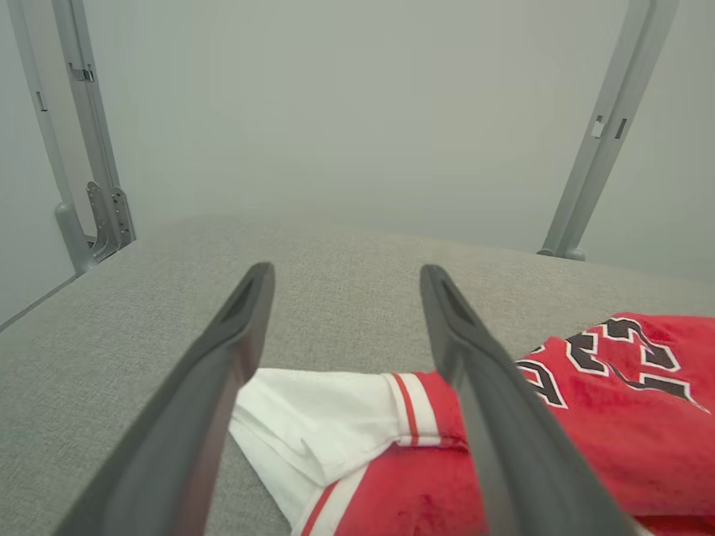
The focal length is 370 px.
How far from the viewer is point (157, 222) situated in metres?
0.846

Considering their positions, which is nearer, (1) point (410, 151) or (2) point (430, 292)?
(2) point (430, 292)

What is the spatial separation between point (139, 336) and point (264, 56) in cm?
57.4

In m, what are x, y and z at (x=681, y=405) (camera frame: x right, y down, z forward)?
(0.183, 0.078, 0.210)

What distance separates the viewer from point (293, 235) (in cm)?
42.6

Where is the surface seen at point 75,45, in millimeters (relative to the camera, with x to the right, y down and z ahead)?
(-559, -442, 654)

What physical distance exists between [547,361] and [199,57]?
0.743m

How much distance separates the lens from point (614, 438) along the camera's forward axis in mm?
191

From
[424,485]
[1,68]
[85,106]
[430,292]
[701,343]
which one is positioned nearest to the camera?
[430,292]

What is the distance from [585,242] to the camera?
74.9 centimetres

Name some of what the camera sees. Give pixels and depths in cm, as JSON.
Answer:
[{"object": "sleeve", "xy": [322, 416], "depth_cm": 21.0}]

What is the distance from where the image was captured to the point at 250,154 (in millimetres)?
735

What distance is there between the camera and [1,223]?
1.883 feet

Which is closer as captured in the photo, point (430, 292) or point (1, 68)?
point (430, 292)

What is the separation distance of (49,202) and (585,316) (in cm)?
88.4

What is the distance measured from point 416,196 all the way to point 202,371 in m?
0.704

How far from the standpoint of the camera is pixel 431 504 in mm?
170

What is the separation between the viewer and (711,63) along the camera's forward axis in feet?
1.861
